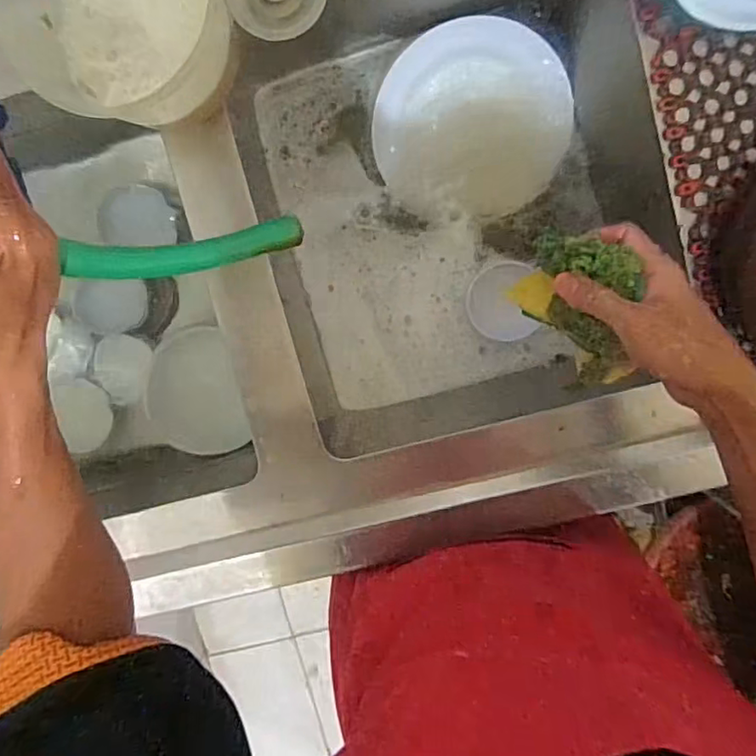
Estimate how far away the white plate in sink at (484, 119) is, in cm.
66.9
